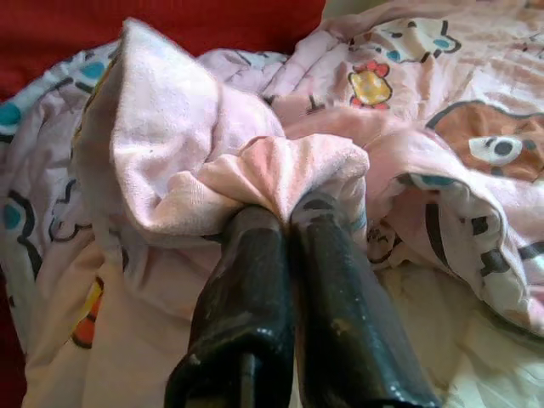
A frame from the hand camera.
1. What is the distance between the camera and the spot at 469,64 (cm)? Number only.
54.8
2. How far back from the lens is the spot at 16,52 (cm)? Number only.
34.8
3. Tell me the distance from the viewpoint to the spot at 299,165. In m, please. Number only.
0.093
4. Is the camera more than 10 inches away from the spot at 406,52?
yes
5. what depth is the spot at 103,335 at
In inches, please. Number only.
9.8
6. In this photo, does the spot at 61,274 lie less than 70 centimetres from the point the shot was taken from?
yes
